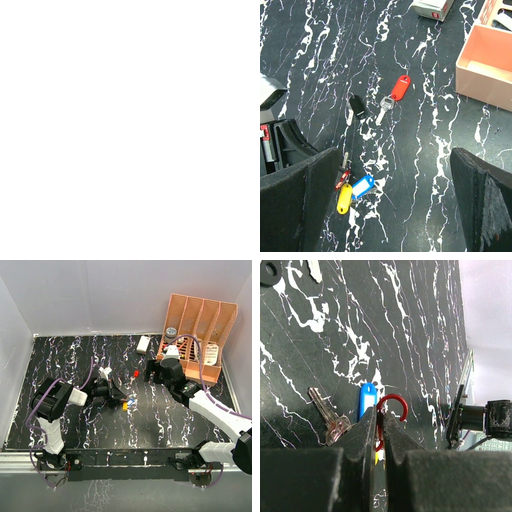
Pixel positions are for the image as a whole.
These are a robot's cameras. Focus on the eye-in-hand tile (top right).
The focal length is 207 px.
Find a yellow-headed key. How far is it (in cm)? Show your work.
Location: (344, 198)
Edges: (341, 214), (348, 183)
Size in pixels = sqrt((348 - 341)^2 + (214 - 183)^2) = 32 px
Real size: about 5.0 cm
Depth = focal length * real size / size in pixels = 207 * 5.0 / 32 = 32.3 cm
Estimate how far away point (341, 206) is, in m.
0.335
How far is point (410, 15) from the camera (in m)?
0.389
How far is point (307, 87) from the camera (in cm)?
40.7
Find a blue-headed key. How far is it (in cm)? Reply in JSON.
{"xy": [362, 186], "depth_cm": 33.6}
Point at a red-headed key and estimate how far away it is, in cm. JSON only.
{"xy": [400, 87], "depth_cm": 35.8}
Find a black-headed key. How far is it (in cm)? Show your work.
Location: (358, 106)
Edges: (352, 95), (363, 118)
Size in pixels = sqrt((363 - 352)^2 + (118 - 95)^2) = 25 px
Real size: about 4.7 cm
Depth = focal length * real size / size in pixels = 207 * 4.7 / 25 = 38.9 cm
